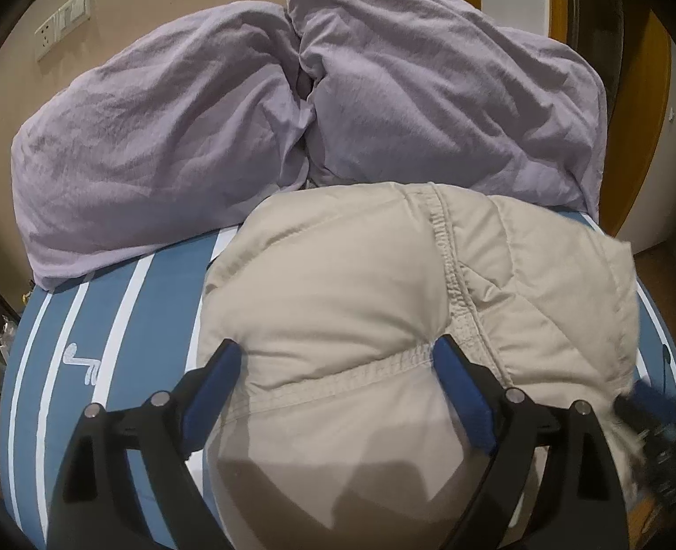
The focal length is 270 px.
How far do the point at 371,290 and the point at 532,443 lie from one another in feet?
0.271

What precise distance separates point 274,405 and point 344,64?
323 mm

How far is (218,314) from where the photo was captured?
0.118m

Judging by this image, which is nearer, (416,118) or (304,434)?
(304,434)

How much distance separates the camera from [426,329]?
0.113 metres

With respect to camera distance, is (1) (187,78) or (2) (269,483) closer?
(2) (269,483)

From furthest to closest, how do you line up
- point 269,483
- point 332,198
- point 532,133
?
point 532,133
point 332,198
point 269,483

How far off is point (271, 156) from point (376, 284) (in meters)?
0.267

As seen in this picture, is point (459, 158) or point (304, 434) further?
point (459, 158)

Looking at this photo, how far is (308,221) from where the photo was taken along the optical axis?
12.9 cm

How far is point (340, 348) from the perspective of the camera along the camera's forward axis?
10.5cm

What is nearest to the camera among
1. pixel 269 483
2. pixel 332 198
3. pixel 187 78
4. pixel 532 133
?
pixel 269 483

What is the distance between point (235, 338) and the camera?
112 millimetres

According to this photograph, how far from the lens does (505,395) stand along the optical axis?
2.65 inches

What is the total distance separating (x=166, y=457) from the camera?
0.045 meters

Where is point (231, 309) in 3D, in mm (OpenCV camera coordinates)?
(-48, 16, 116)

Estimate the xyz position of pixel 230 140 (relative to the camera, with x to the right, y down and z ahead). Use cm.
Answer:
(-12.4, -15.6, 27.0)

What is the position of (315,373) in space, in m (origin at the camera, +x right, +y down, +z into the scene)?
(-0.009, 0.039, 0.103)

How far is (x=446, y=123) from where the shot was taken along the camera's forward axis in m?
0.261

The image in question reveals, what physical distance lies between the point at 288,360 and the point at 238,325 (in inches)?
1.08

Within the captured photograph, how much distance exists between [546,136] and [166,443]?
19.39 inches

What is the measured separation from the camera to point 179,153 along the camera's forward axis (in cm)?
25.4

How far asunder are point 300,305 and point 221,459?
0.081 meters
